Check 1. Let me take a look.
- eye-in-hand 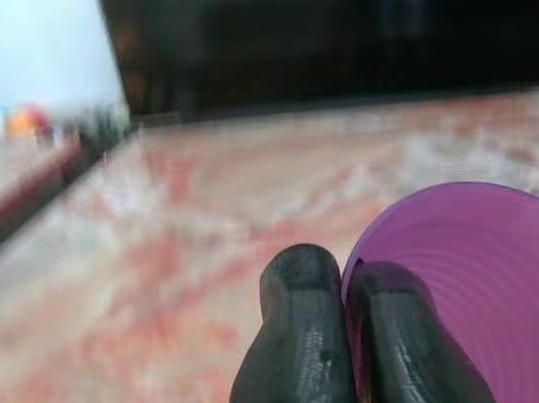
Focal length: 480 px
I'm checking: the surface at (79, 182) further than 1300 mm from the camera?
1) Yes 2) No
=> 2
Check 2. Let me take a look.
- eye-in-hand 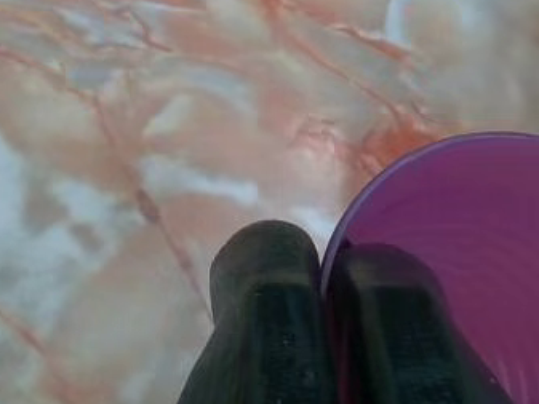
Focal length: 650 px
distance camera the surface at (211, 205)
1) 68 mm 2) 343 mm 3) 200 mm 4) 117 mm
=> 3
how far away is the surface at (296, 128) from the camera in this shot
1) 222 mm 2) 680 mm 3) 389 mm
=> 1
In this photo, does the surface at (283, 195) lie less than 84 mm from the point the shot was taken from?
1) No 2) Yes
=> 1
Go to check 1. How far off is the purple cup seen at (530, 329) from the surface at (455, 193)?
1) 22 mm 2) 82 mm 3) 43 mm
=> 3
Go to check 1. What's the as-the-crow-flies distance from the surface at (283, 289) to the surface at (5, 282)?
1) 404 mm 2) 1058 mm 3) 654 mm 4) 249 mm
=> 1
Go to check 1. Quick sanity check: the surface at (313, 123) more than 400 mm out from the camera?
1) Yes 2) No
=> 1
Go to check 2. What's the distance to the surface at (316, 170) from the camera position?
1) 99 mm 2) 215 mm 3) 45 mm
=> 2
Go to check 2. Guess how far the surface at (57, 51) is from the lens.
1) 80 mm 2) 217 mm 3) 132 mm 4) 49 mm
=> 2
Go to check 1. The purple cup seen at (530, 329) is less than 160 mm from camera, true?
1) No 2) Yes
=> 2
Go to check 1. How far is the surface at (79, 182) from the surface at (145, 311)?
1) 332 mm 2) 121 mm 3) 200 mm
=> 1
